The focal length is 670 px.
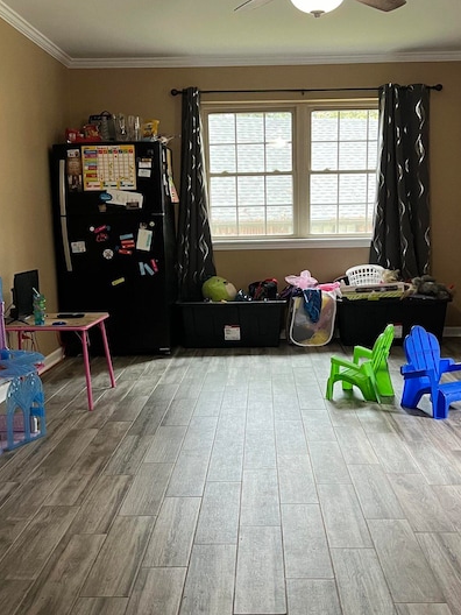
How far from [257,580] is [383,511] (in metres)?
0.74

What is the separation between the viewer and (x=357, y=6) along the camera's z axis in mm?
4723

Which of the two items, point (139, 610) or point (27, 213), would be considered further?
point (27, 213)

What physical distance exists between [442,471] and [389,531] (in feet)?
2.36

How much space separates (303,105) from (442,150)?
4.59 feet

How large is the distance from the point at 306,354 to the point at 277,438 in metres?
2.22

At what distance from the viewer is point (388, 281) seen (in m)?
6.12

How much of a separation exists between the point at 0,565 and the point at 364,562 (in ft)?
4.28

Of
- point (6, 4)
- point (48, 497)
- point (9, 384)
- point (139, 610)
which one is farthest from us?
point (6, 4)

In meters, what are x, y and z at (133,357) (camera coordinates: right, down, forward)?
(-0.85, 0.44, 5.84)

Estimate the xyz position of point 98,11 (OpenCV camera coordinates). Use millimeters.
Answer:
(-921, -2062, 4760)

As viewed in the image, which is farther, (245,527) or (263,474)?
(263,474)

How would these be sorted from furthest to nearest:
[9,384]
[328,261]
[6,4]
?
[328,261] → [6,4] → [9,384]

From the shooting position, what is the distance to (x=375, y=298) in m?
5.95

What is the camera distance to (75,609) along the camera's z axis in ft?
6.81

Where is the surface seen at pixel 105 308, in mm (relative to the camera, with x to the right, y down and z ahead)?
(-1096, 9, 5858)

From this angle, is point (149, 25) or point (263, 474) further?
point (149, 25)

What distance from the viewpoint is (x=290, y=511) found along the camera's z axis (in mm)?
2728

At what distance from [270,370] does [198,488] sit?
2328mm

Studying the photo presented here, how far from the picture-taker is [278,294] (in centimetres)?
632

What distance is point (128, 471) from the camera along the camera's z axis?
3.24 meters

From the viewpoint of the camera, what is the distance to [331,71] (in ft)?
20.9

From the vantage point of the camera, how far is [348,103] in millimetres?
6434
